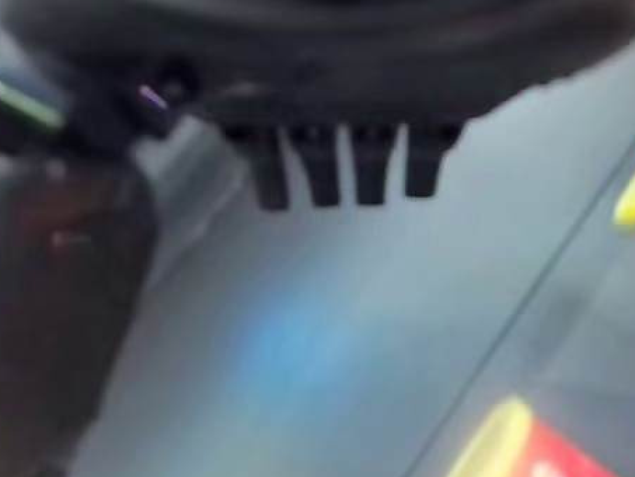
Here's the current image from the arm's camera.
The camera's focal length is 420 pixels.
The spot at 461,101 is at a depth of 73 millimeters.
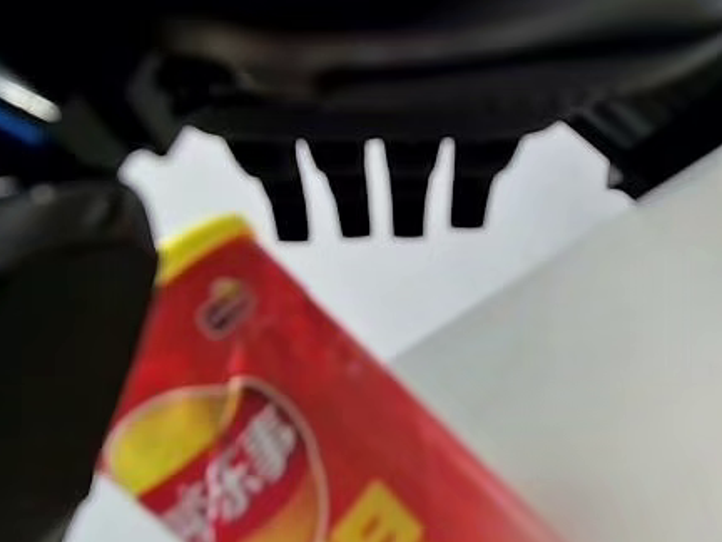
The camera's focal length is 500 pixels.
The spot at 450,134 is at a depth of 86 millimeters.
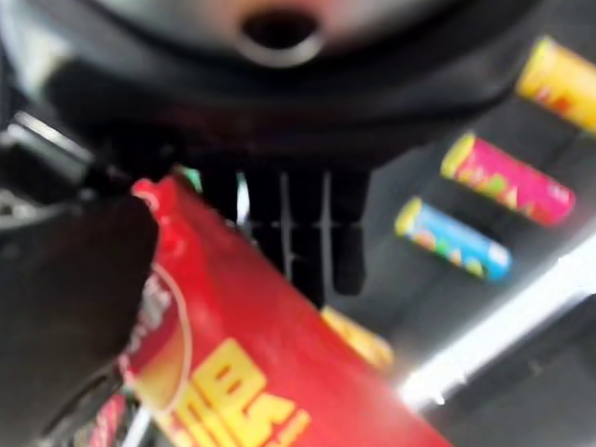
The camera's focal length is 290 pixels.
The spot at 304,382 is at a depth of 81 millimeters.
